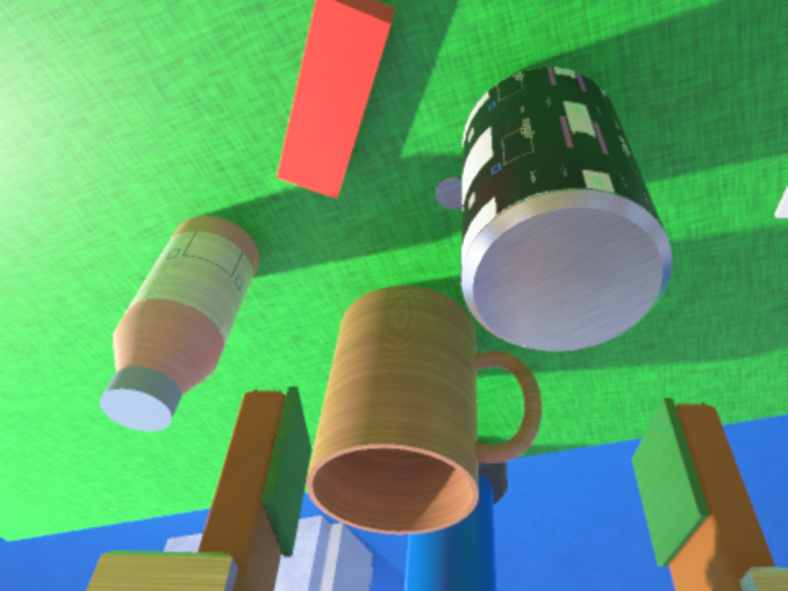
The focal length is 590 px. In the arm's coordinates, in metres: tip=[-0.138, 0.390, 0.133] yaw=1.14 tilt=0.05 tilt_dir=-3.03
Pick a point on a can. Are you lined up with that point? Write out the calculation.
Can: at (556, 215)
Spot straight below the gripper: (471, 46)
Offset right in the image ≈ 0.028 m
Offset up in the image ≈ -0.013 m
Image right, in the arm's axes = (cos(yaw), sin(yaw)) = (cos(1.14), sin(1.14)) = (0.418, 0.909)
Image up, in the arm's axes = (-sin(yaw), cos(yaw)) = (-0.909, 0.418)
Move = offset right × image right + offset up × image up = 0.028 × (0.418, 0.909) + (-0.013) × (-0.909, 0.418) = (0.024, 0.020) m
Target = tip + move = (-0.138, 0.390) + (0.024, 0.020) = (-0.114, 0.410) m
Distance to move = √(0.024² + 0.020²) = 0.031 m
Lined up (within 0.02 m)? 0.031 ≥ 0.02, so no
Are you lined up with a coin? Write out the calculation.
Coin: at (449, 192)
Spot straight below the gripper: (471, 46)
Offset right in the image ≈ -0.006 m
Offset up in the image ≈ -0.072 m
Image right, in the arm's axes = (cos(yaw), sin(yaw)) = (cos(1.14), sin(1.14)) = (0.418, 0.909)
Image up, in the arm's axes = (-sin(yaw), cos(yaw)) = (-0.909, 0.418)
Move = offset right × image right + offset up × image up = -0.006 × (0.418, 0.909) + (-0.072) × (-0.909, 0.418) = (0.063, -0.036) m
Target = tip + move = (-0.138, 0.390) + (0.063, -0.036) = (-0.075, 0.354) m
Distance to move = √(0.063² + (-0.036)²) = 0.073 m
Lined up (within 0.02 m)? 0.073 ≥ 0.02, so no
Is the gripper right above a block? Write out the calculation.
Block: at (333, 87)
Spot straight below the gripper: (471, 46)
Offset right in the image ≈ -0.058 m
Offset up in the image ≈ -0.012 m
Image right, in the arm's axes = (cos(yaw), sin(yaw)) = (cos(1.14), sin(1.14)) = (0.418, 0.909)
Image up, in the arm's axes = (-sin(yaw), cos(yaw)) = (-0.909, 0.418)
Move = offset right × image right + offset up × image up = -0.058 × (0.418, 0.909) + (-0.012) × (-0.909, 0.418) = (-0.013, -0.058) m
Target = tip + move = (-0.138, 0.390) + (-0.013, -0.058) = (-0.151, 0.332) m
Distance to move = √((-0.013)² + (-0.058)²) = 0.059 m
Lined up (within 0.02 m)? 0.059 ≥ 0.02, so no
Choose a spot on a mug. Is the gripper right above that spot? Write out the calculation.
Mug: at (408, 405)
Spot straight below the gripper: (471, 46)
Offset right in the image ≈ -0.022 m
Offset up in the image ≈ -0.140 m
Image right, in the arm's axes = (cos(yaw), sin(yaw)) = (cos(1.14), sin(1.14)) = (0.418, 0.909)
Image up, in the arm's axes = (-sin(yaw), cos(yaw)) = (-0.909, 0.418)
Move = offset right × image right + offset up × image up = -0.022 × (0.418, 0.909) + (-0.140) × (-0.909, 0.418) = (0.118, -0.079) m
Target = tip + move = (-0.138, 0.390) + (0.118, -0.079) = (-0.020, 0.311) m
Distance to move = √(0.118² + (-0.079)²) = 0.142 m
Lined up (within 0.02 m)? 0.142 ≥ 0.02, so no
